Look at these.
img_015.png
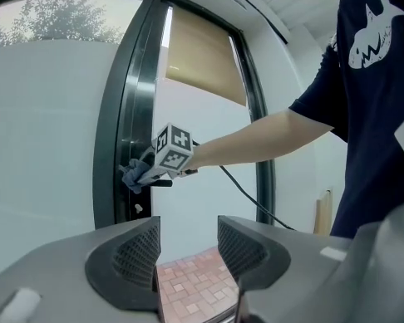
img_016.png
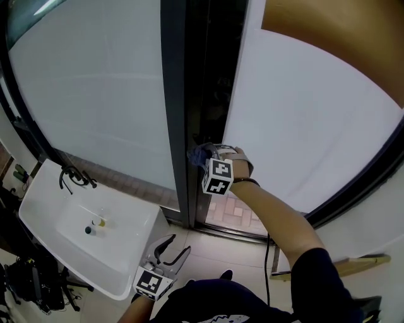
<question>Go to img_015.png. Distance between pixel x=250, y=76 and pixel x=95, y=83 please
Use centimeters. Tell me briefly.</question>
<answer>Approximately 101.3 centimeters.</answer>
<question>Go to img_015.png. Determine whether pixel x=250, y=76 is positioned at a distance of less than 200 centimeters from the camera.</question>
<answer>Yes</answer>
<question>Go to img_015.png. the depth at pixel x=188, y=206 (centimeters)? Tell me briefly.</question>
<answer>Maybe 50.4 centimeters.</answer>
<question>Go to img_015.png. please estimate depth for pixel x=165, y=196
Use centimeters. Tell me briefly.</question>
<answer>Roughly 45.8 centimeters.</answer>
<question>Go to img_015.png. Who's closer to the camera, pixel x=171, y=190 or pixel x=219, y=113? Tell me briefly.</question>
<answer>Pixel x=171, y=190, by the look of it.</answer>
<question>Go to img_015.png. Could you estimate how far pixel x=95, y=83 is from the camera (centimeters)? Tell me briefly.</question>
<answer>31.0 centimeters or so.</answer>
